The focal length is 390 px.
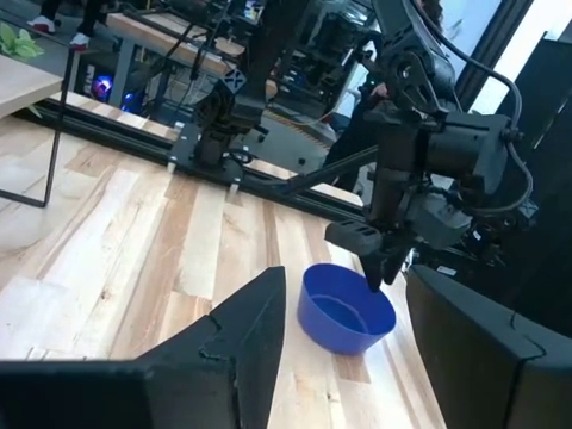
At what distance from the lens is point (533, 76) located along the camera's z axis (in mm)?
2550

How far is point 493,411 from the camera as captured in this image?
0.207 feet

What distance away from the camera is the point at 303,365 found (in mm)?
397

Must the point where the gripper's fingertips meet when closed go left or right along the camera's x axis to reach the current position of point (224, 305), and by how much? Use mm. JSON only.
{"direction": "left", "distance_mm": 31}

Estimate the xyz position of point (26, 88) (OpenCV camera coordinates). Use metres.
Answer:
(-0.216, -0.105, 0.338)

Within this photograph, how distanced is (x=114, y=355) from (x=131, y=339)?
22 millimetres

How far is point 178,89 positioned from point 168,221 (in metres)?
2.475

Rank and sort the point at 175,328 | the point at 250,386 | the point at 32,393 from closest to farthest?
the point at 32,393, the point at 250,386, the point at 175,328

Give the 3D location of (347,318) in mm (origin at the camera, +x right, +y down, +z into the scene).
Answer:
(79, 134, 490)

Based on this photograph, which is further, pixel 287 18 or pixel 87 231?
pixel 287 18

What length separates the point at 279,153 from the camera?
344.3 centimetres

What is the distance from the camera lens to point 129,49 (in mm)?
1894

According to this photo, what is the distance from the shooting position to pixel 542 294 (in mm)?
2175

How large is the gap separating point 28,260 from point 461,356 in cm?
41.4

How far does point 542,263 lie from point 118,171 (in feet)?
8.081

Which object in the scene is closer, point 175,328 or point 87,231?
point 175,328

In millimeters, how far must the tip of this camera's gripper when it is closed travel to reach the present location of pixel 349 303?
413

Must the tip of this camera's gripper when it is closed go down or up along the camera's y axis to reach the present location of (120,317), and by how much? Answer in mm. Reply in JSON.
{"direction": "down", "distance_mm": 75}

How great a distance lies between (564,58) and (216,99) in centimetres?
270.8

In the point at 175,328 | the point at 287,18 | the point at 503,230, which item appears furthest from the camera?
the point at 503,230

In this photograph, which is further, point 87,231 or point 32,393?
point 87,231

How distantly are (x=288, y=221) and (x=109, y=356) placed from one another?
0.387 m

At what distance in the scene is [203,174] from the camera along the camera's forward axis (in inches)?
25.73

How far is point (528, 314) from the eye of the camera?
2.230m

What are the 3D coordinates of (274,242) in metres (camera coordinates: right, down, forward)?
(-0.016, 0.042, 0.586)

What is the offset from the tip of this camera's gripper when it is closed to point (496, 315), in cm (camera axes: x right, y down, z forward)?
(2.3, -0.1, -3.6)

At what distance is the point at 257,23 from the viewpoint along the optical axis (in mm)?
571
